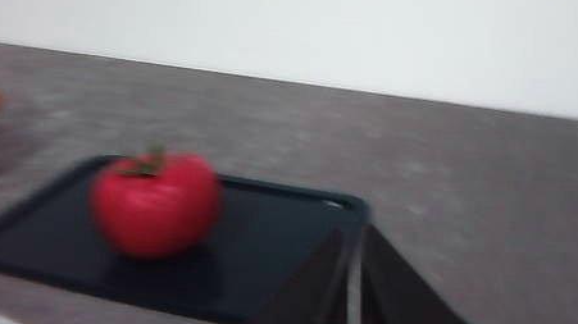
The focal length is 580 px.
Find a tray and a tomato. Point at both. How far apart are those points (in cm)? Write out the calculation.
Tray: at (278, 251), depth: about 42.8 cm
Tomato: at (155, 202), depth: about 38.2 cm
Difference in the image plane: about 8.7 cm
Depth difference = 42.8 - 38.2 = 4.6 cm
Straight-line distance = sqrt(difference in the image plane^2 + depth difference^2) = sqrt(8.7^2 + 4.6^2) = 9.8 cm
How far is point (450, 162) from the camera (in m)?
0.590
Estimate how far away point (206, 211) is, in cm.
40.2
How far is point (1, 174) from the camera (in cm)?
51.7
